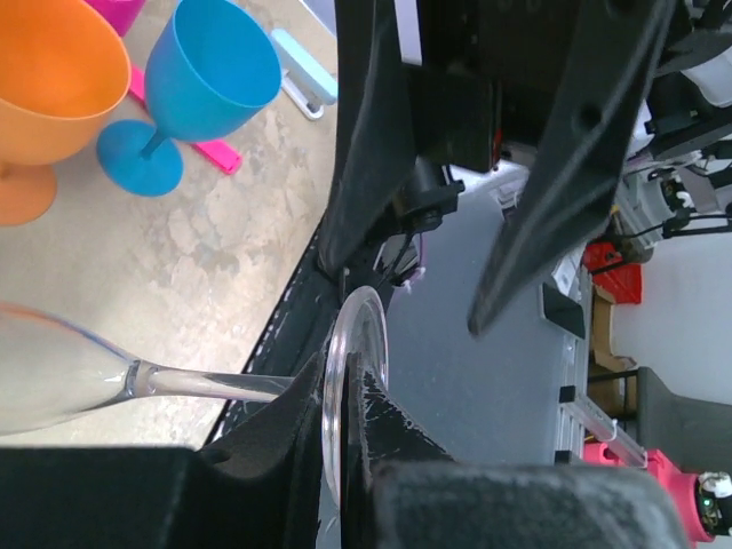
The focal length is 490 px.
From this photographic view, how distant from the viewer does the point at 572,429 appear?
31.48 inches

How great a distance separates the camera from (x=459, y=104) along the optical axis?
0.678 feet

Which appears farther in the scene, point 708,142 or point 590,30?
point 708,142

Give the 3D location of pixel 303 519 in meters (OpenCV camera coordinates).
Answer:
(-0.008, 0.033, 0.065)

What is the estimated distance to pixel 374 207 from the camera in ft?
0.729

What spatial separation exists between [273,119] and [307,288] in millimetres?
204

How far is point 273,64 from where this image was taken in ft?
1.189

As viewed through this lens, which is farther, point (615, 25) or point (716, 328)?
point (716, 328)

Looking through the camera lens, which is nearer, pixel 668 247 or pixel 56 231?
pixel 56 231

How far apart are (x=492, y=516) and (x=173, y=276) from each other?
1.445ft

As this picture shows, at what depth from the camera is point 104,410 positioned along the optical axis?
0.368 meters

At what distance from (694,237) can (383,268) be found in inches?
118.98

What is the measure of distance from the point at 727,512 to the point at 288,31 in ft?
3.364

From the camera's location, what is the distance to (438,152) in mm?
231

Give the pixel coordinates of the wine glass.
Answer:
(28, 372)

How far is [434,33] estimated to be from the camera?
19.7 cm

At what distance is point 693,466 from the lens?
2.055 metres

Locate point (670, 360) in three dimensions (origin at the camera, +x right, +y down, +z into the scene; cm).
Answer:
(162.0, 45.9, 257.3)
